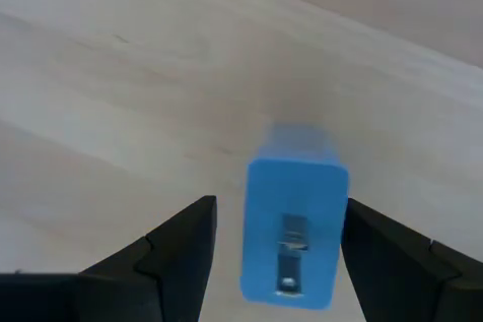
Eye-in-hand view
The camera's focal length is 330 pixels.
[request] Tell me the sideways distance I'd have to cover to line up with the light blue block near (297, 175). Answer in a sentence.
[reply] Measured left/right from the fingertips, the light blue block near (297, 175) sits 4 mm to the right.
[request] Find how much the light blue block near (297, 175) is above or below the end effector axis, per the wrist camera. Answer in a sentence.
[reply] In the tool frame, the up-or-down offset from the tool line to the light blue block near (297, 175) is 21 mm up.
